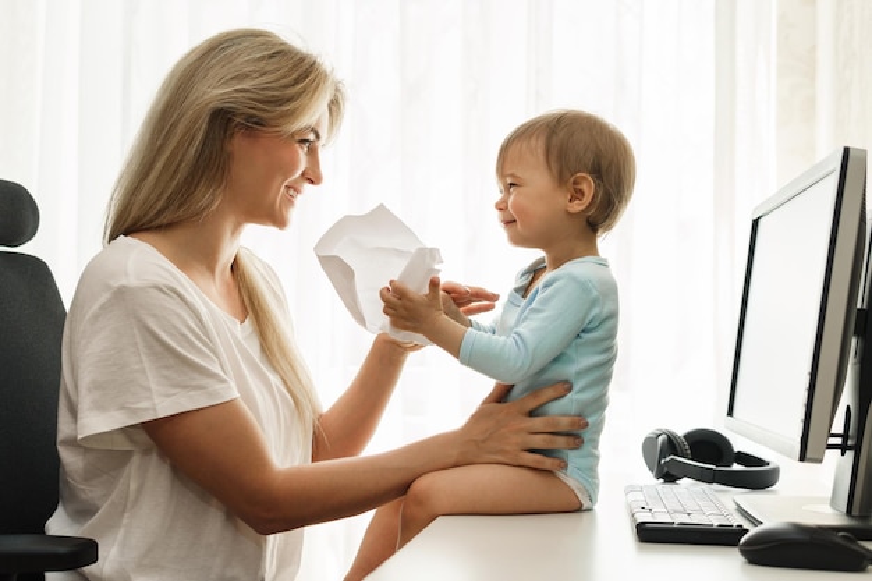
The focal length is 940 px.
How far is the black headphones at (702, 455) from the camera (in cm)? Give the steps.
Edges: (642, 453), (779, 466)
Real span ≈ 22.5 cm
Apparent span = √((779 − 642)² + (466 − 453)²) = 138 px
Depth = focal length × real span ÷ apparent span = 940 × 22.5 ÷ 138 = 153.3 cm
